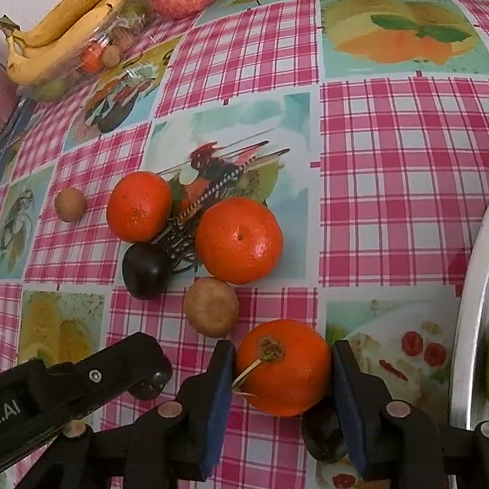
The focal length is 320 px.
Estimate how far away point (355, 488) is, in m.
0.108
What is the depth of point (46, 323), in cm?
18.7
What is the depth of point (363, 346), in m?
0.126
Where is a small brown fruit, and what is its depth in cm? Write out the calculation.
Pixel: (212, 305)
Edge pixels: (184, 296), (237, 317)
Apparent size = √((237 − 184)² + (317 − 296)²) = 57 px
True size ≈ 2.4 cm
Depth = focal length × true size / apparent size = 320 × 2.4 / 57 = 13.5 cm
